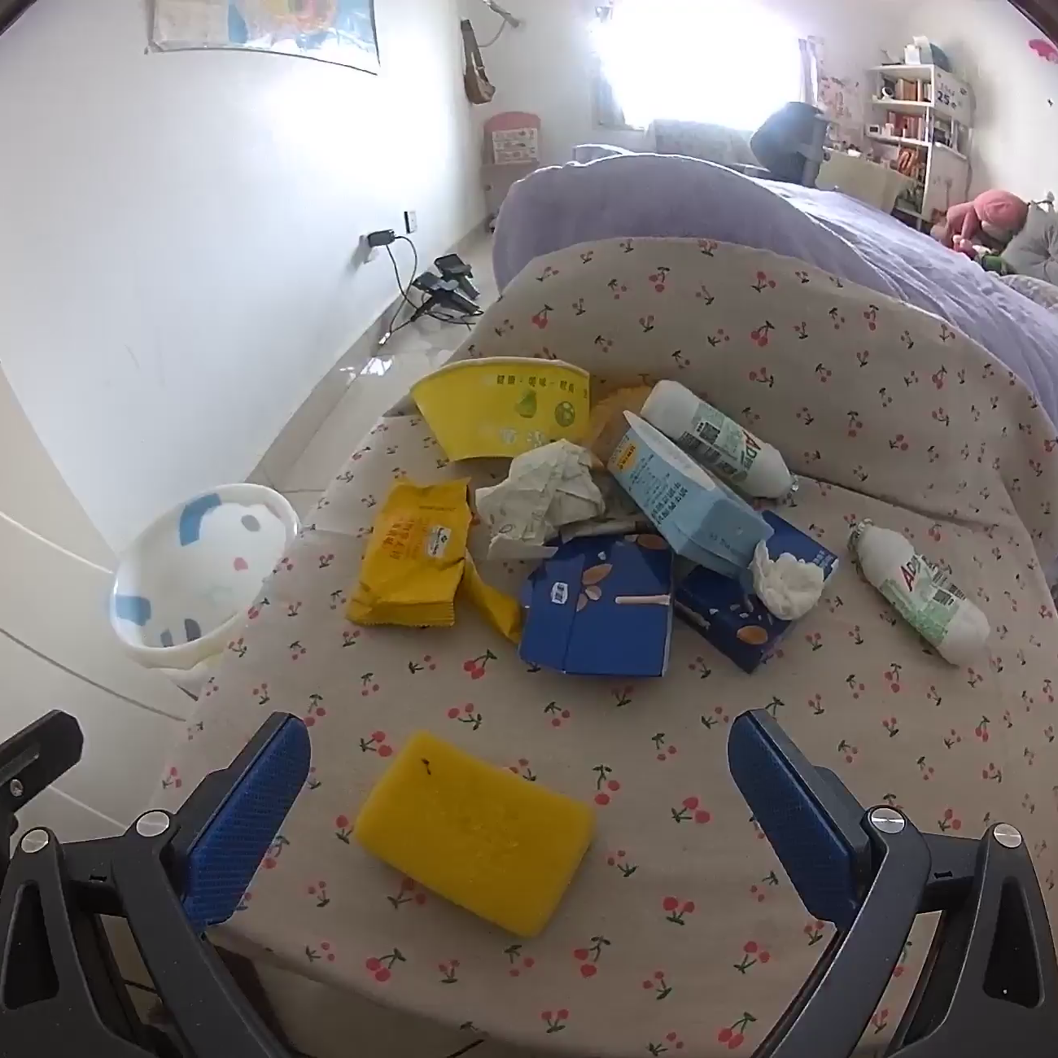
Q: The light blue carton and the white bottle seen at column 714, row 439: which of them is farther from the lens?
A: The white bottle, by depth.
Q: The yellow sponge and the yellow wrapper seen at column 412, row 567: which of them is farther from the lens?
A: The yellow wrapper, by depth.
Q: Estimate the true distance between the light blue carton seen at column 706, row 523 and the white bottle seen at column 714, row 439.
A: Somewhere around 0.100 m.
